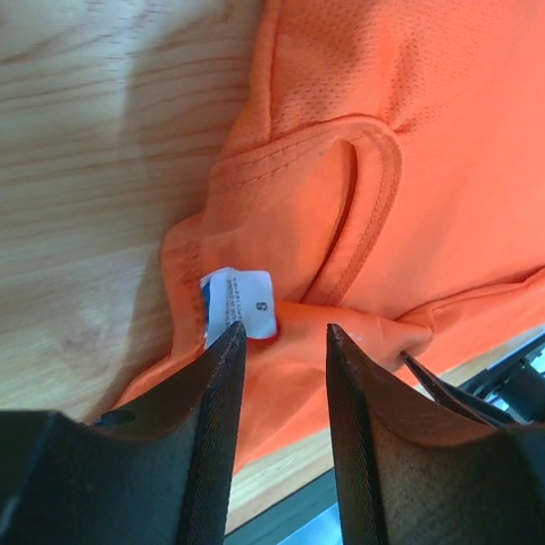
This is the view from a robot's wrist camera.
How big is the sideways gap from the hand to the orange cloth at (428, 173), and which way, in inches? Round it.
2 inches to the right

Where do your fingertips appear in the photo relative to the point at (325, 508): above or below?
above

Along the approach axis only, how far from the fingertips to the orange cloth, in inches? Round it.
approximately 3 inches

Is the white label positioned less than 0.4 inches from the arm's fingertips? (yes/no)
no

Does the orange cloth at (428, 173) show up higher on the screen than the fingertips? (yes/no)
yes

